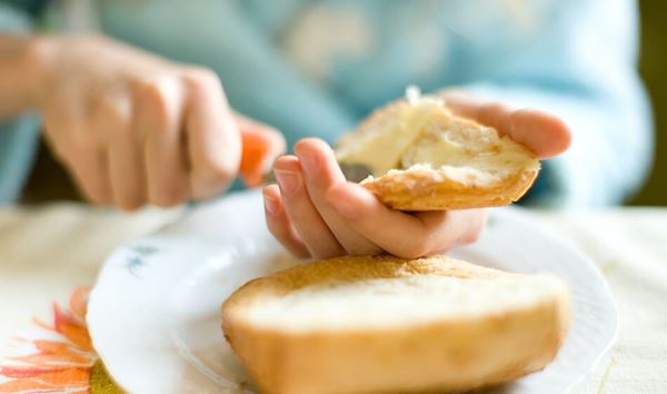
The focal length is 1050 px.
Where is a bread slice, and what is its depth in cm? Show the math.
Position in the image: (437, 157)
Opposite edges: (341, 139), (535, 177)
Size in pixels = √((535 − 341)² + (177 − 139)²) = 198 px
Actual size ≈ 7.3 cm
Depth = focal length × actual size ÷ size in pixels = 1050 × 7.3 ÷ 198 = 38.7 cm
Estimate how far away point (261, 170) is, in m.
0.497
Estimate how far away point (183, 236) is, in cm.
45.4
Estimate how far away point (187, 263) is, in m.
0.431
